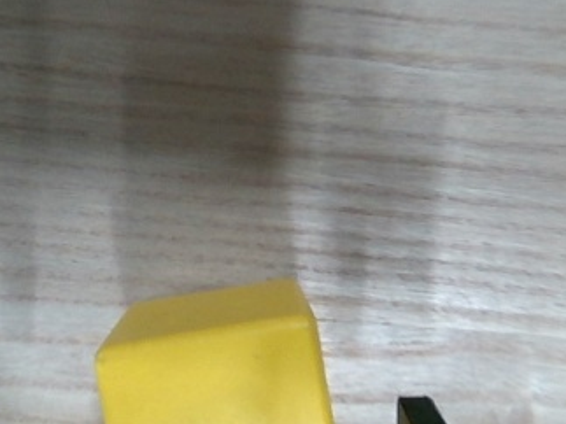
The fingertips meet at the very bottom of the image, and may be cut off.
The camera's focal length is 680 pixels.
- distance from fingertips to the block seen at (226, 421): 20 millimeters
